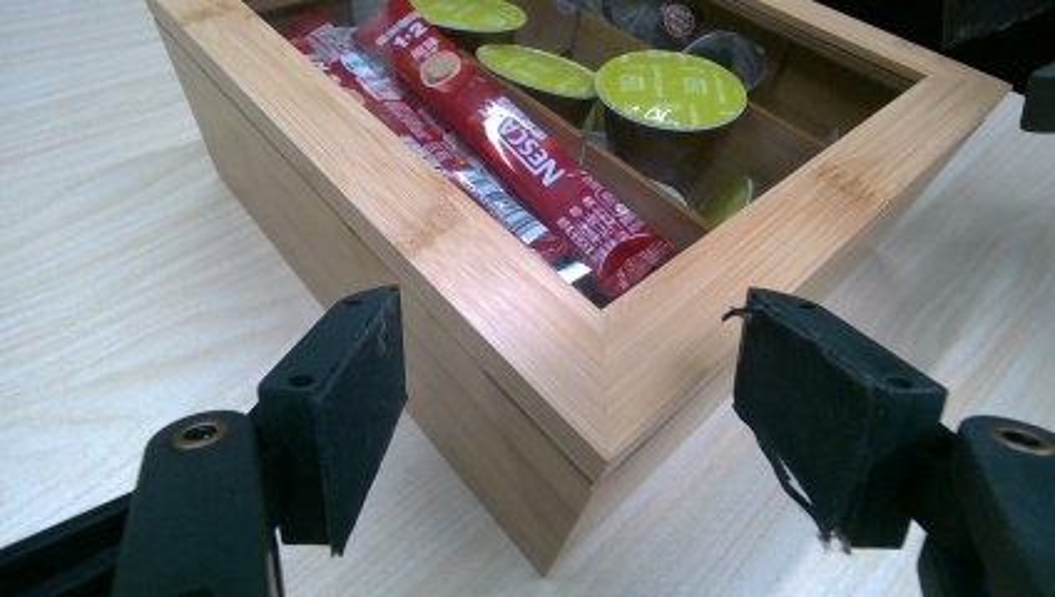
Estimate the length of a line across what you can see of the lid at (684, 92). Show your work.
True size ≈ 5.1 cm
Opposite edges: (599, 78), (744, 102)
Size in the image = √((744 − 599)² + (102 − 78)²) = 147 px
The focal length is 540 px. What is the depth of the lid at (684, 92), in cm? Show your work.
Distance = focal length × true size / size in the image = 540 × 5.1 / 147 = 18.7 cm
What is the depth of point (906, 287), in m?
0.253
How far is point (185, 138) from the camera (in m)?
0.272
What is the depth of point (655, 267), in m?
0.160
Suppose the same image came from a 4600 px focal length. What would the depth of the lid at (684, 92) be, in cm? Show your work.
Distance = focal length × true size / size in the image = 4600 × 5.1 / 147 = 159.6 cm
